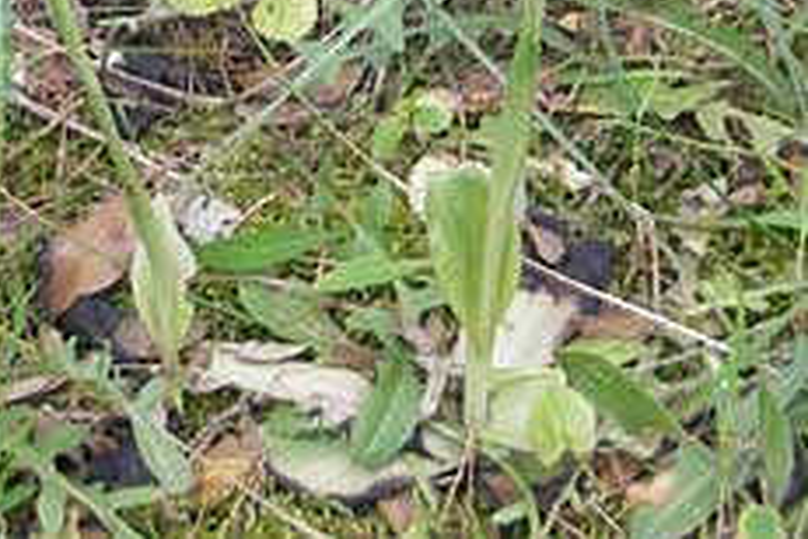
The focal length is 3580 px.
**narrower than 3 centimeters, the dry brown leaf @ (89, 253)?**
Yes.

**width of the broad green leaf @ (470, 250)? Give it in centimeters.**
1.4 centimeters.

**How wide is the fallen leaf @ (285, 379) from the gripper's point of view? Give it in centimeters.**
0.9 centimeters.

